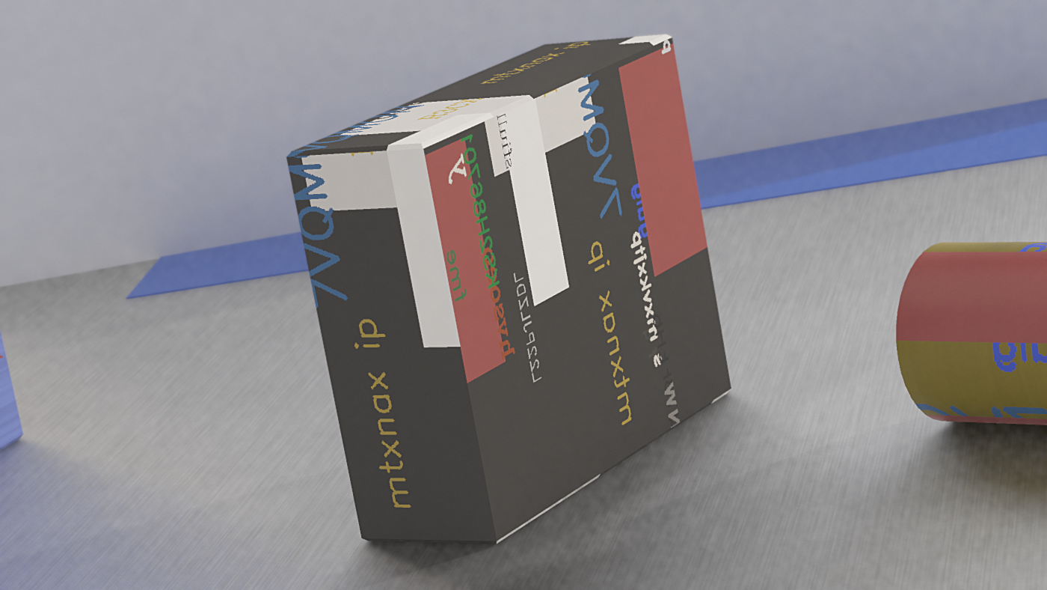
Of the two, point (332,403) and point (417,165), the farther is point (332,403).
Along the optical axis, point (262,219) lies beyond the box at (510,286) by three hundred three millimetres.
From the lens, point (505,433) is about five hundred sixty-eight millimetres away.
